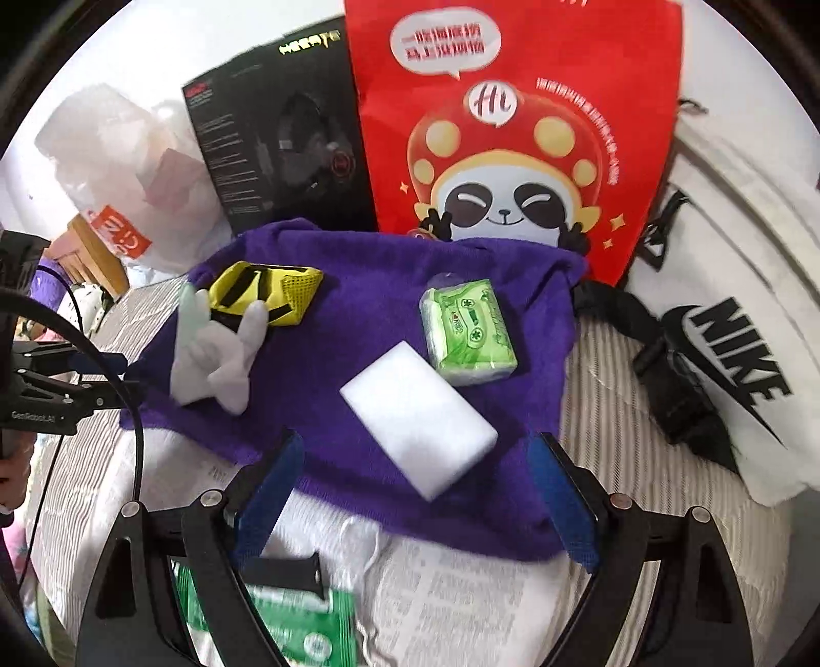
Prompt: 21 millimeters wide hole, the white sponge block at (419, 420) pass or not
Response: No

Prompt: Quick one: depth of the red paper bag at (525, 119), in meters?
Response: Close to 0.159 meters.

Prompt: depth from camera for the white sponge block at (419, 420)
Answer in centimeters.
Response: 16.2 centimeters.

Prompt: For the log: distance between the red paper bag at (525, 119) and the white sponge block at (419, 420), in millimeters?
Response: Close to 202 millimeters.

